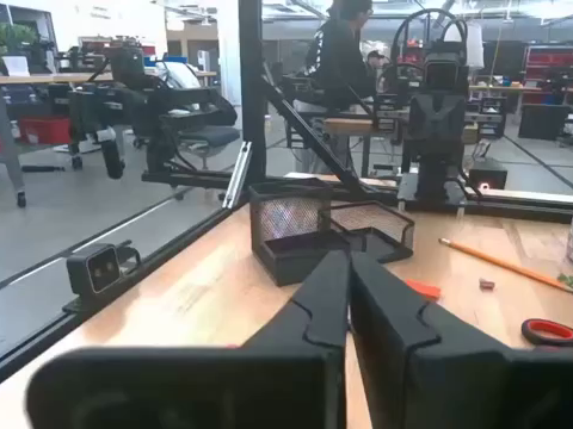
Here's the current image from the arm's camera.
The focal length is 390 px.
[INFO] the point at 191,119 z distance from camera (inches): 34.3
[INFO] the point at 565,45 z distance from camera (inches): 161.5
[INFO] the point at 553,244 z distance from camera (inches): 22.4
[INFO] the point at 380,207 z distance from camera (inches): 23.4
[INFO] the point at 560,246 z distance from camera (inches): 22.2
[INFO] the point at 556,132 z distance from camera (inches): 172.9
